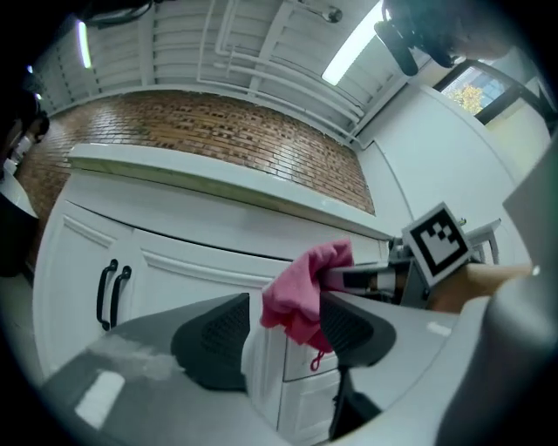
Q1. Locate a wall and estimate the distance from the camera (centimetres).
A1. (219,131), 90 cm

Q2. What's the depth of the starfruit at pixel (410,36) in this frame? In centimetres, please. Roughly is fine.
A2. Starfruit not visible

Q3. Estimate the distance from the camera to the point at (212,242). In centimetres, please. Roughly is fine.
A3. 20

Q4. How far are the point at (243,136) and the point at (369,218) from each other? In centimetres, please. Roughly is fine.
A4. 113

